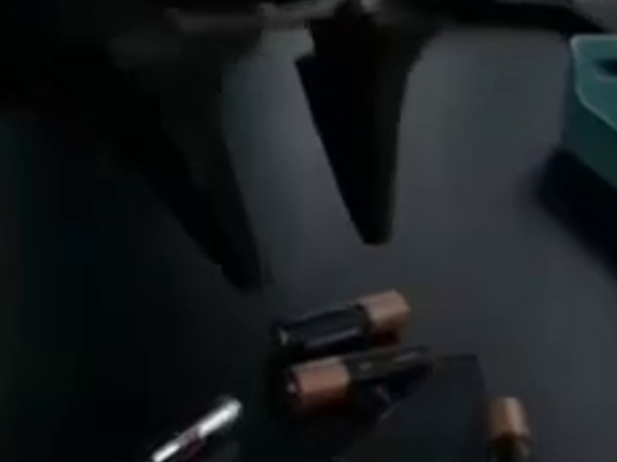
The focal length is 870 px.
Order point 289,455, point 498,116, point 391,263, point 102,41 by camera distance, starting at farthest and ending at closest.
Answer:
point 498,116
point 391,263
point 289,455
point 102,41

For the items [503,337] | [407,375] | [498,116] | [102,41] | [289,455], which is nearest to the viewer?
[102,41]

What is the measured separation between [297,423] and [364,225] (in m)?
0.068

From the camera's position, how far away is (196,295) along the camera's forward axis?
1.044 feet

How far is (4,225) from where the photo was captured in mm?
336

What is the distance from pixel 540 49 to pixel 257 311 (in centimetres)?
40.7

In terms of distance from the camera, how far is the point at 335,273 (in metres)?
0.343

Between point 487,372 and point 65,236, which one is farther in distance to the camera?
point 65,236

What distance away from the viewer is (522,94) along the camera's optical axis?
54.5 cm

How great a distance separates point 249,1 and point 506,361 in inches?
6.00

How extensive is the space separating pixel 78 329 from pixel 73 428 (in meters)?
0.043

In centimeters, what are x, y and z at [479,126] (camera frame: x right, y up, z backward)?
(9.8, 5.9, -49.0)

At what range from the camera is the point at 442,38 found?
613 mm

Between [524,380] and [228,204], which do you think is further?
[524,380]

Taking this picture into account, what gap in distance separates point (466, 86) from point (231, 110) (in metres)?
0.166

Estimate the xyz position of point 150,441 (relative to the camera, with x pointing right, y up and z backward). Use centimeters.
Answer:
(-4.3, -5.9, -25.8)

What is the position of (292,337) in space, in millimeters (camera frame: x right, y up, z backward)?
(-4, -35, -289)

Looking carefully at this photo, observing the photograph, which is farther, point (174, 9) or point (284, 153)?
point (284, 153)

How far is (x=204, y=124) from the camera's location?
0.254m

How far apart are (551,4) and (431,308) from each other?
44.6cm

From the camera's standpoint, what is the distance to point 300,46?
0.542 meters

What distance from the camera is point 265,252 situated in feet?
1.142

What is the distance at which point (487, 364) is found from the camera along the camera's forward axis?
30.8 centimetres
